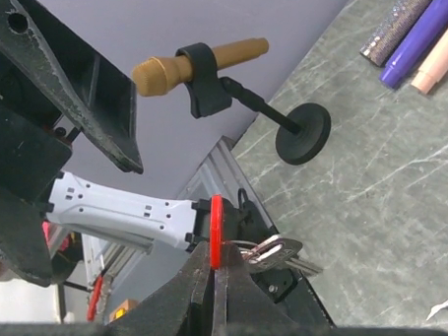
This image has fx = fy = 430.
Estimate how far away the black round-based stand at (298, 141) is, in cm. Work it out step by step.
True span ≈ 10.8 cm
Edge pixels: (286, 161), (321, 105)
Apparent span = √((321 - 286)² + (161 - 105)²) = 66 px
Distance = focal length × true span / apparent span = 430 × 10.8 / 66 = 70.4 cm
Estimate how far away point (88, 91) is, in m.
0.195
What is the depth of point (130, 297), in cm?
97.0
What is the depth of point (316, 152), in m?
0.692
